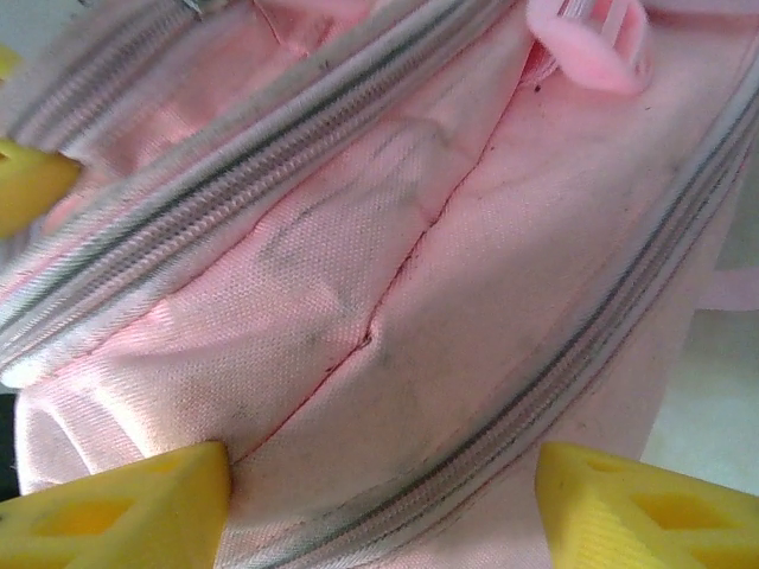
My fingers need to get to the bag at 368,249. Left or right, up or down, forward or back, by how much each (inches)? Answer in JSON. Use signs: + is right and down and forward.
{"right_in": -0.1, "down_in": -1.5, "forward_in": 0.9}
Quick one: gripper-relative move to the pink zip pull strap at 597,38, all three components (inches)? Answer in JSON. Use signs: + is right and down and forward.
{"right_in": 2.1, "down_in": -3.1, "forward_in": 2.3}
